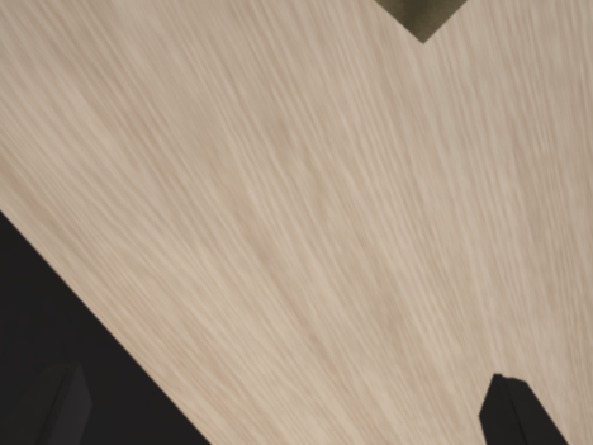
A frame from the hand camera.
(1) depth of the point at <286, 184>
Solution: 0.267 m
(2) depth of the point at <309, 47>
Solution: 0.226 m
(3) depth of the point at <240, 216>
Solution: 0.279 m
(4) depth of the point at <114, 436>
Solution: 0.536 m
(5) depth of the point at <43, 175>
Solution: 0.267 m
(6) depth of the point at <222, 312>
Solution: 0.320 m
